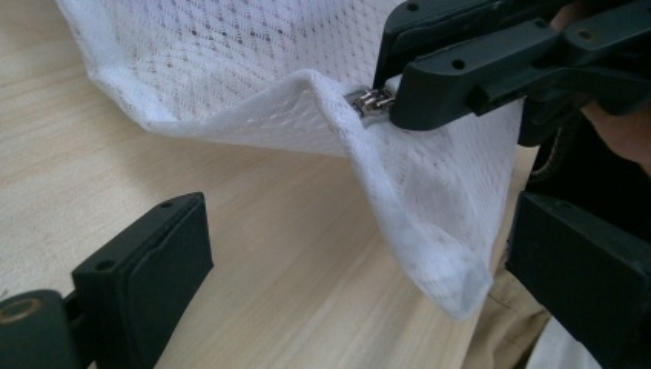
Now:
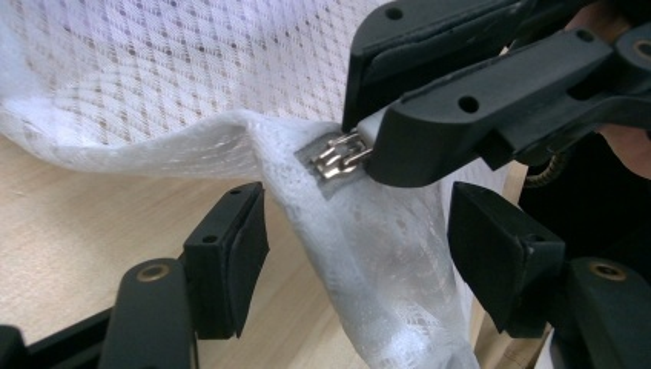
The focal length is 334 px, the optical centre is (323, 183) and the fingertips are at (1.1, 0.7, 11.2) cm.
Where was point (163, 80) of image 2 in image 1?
[221, 55]
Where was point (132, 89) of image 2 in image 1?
[196, 64]
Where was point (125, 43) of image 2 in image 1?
[188, 25]
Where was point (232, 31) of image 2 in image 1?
[279, 19]
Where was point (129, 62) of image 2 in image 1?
[192, 41]
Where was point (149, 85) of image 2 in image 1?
[209, 59]
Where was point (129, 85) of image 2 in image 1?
[194, 60]
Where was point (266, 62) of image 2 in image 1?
[305, 48]
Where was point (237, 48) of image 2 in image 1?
[283, 34]
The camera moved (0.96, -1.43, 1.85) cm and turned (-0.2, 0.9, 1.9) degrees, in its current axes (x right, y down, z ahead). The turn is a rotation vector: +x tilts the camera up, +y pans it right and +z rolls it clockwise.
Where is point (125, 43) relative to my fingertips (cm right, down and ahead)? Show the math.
Same point in image 1: (188, 25)
Lens distortion: small
Without the rotation = (188, 25) rotated by (0.2, -0.9, -1.9) degrees = (176, 27)
Disparity in x = 176 - 125 = 51 px
Pixels from centre = 176 - 323 = -147 px
Depth = (focal length × move right - pixels from centre × move ahead) / disparity = (334 × 0.96 - (-147) × 1.85) / 51 = (320.64 - (-271.95)) / 51 = 592.59 / 51 = 11.6 cm
Right of the camera = (x - centre x) × depth / focal length = (125 - 323) × 11.6 / 334 = -6.9 cm
Down from the camera = (y - centre y) × depth / focal length = (43 - 183) × 11.6 / 334 = -4.9 cm
Offset = (right, down, depth) - fingertips = (-6.9, -4.9, 11.6) - (1.1, 0.7, 11.2) = (-8.0, -5.6, 0.4) cm
Between the fingers? no
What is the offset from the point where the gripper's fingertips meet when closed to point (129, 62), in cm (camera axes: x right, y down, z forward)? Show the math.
Same point in image 1: (192, 41)
Lens distortion: small
Without the rotation = (192, 41) rotated by (0.2, -0.9, -1.9) degrees = (181, 43)
Disparity in x = 181 - 129 = 52 px
Pixels from centre = 181 - 323 = -142 px
Depth = (focal length × move right - pixels from centre × move ahead) / disparity = (334 × 0.96 - (-142) × 1.85) / 52 = (320.64 - (-262.7)) / 52 = 583.34 / 52 = 11.2 cm
Right of the camera = (x - centre x) × depth / focal length = (129 - 323) × 11.2 / 334 = -6.5 cm
Down from the camera = (y - centre y) × depth / focal length = (62 - 183) × 11.2 / 334 = -4.1 cm
Offset = (right, down, depth) - fingertips = (-6.5, -4.1, 11.2) - (1.1, 0.7, 11.2) = (-7.6, -4.8, 0.0) cm
Between the fingers? no
